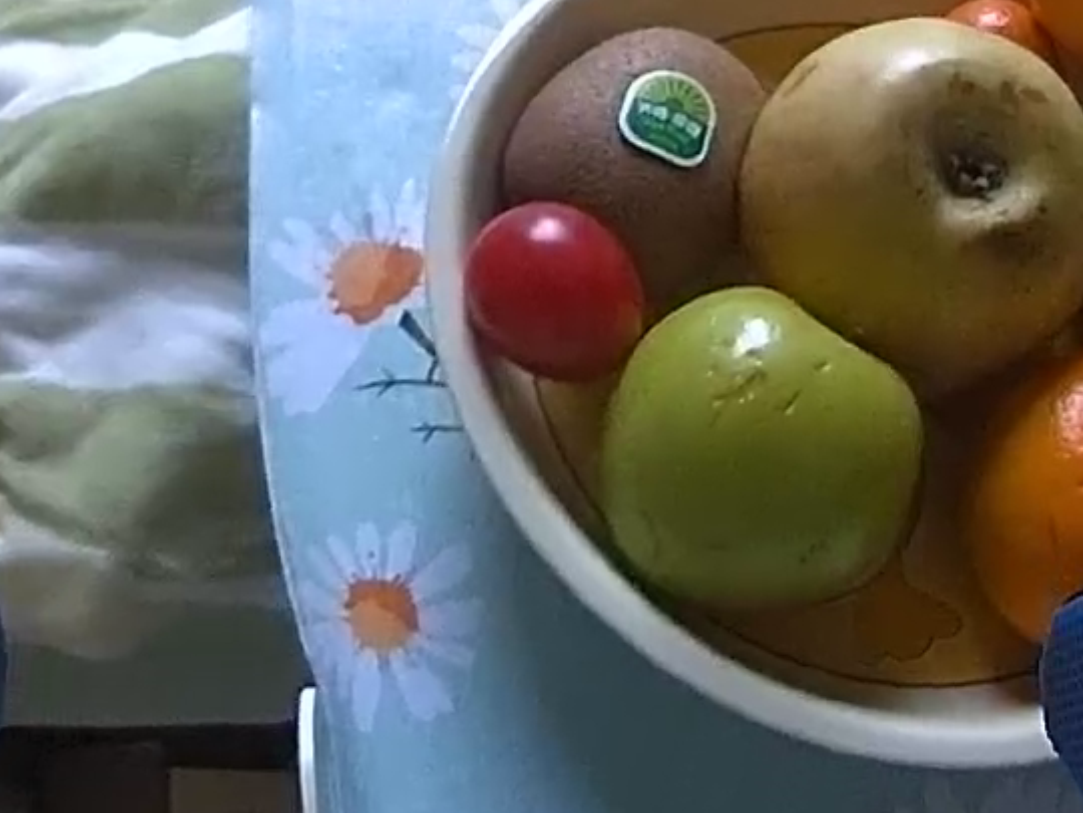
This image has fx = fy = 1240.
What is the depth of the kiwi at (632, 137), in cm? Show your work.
Physical span ≈ 4.5 cm
Opposite edges: (555, 77), (735, 217)
Span in pixels = √((735 - 555)² + (217 - 77)²) = 228 px
Depth = focal length × physical span / span in pixels = 1240 × 4.5 / 228 = 24.5 cm
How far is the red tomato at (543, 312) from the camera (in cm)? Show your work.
Physical span ≈ 2.9 cm
Opposite edges: (517, 366), (592, 217)
Span in pixels = √((592 - 517)² + (366 - 217)²) = 167 px
Depth = focal length × physical span / span in pixels = 1240 × 2.9 / 167 = 21.5 cm
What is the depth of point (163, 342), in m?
0.431
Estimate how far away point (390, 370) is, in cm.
24.8
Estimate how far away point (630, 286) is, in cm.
21.5
